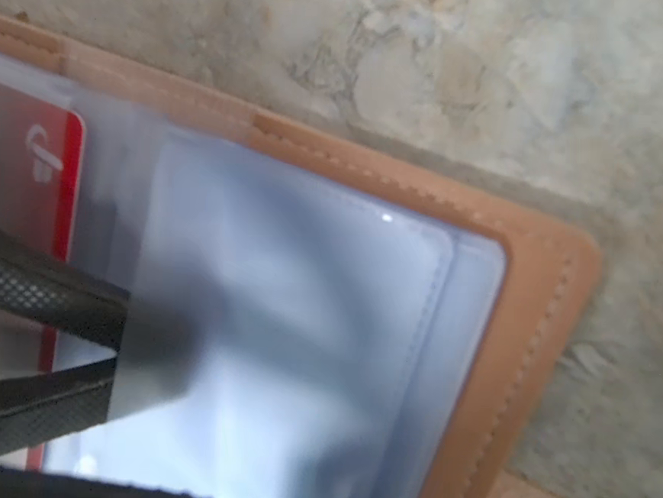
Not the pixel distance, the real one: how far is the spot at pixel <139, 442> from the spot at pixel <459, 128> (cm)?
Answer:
9.4 centimeters
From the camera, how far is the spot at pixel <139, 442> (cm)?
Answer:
11.6 centimeters
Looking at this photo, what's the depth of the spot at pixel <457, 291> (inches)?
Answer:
3.4 inches
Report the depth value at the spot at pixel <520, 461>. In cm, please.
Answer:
9.1 centimeters
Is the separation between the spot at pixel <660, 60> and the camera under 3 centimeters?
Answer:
no
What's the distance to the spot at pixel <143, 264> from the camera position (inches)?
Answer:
4.2 inches
